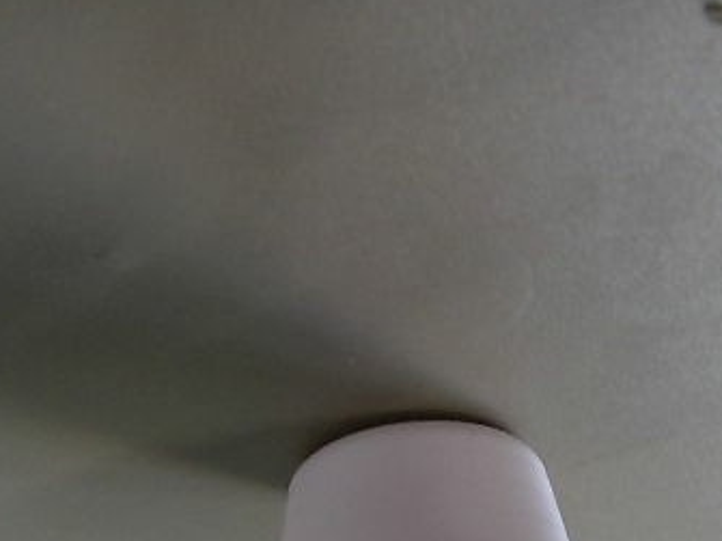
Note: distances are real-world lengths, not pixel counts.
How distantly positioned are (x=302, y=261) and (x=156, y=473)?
0.281 feet

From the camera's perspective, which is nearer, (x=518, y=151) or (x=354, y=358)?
(x=518, y=151)

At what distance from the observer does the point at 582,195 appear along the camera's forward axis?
5.89 inches

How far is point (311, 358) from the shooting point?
0.608 feet

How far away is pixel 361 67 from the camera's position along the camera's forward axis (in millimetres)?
126

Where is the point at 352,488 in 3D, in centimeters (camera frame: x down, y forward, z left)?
(4.4, 19.9, 0.2)

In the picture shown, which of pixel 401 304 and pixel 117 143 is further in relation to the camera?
pixel 401 304

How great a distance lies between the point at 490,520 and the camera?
7.58 inches

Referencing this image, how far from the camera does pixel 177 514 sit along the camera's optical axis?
241mm

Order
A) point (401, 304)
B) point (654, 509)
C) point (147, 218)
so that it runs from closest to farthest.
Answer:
point (147, 218) → point (401, 304) → point (654, 509)

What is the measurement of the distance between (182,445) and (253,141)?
0.096 meters

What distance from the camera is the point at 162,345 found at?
0.178 meters

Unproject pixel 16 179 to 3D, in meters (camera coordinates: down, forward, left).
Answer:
(-0.013, 0.140, 0.048)

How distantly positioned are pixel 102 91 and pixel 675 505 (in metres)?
0.191

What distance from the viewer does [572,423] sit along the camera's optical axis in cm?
21.4

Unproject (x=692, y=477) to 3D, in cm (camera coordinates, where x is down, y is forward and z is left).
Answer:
(5.0, 24.2, -8.1)

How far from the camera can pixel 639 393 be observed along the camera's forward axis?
0.204 m

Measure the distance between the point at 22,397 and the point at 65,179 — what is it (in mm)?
66

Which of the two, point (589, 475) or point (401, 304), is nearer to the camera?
point (401, 304)

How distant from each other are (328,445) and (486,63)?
0.108 meters

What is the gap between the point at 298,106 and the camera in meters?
0.131

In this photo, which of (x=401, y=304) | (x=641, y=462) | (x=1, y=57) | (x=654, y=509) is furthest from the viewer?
(x=654, y=509)

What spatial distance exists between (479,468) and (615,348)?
0.037 meters
